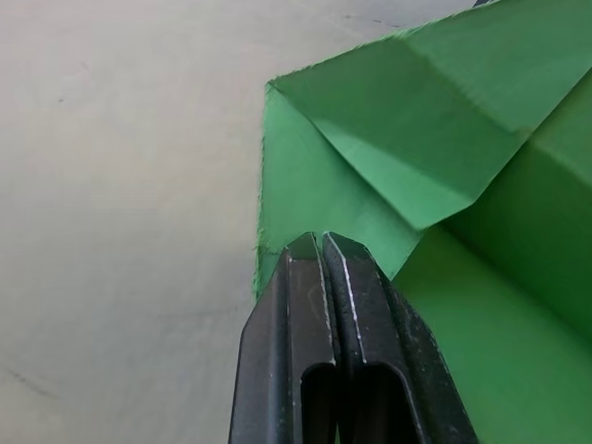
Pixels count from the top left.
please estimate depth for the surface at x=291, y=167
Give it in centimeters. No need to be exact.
11 cm

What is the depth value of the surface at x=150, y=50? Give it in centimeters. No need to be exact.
14 cm

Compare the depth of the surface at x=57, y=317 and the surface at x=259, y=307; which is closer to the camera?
the surface at x=259, y=307

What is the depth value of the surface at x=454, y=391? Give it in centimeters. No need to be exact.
6 cm

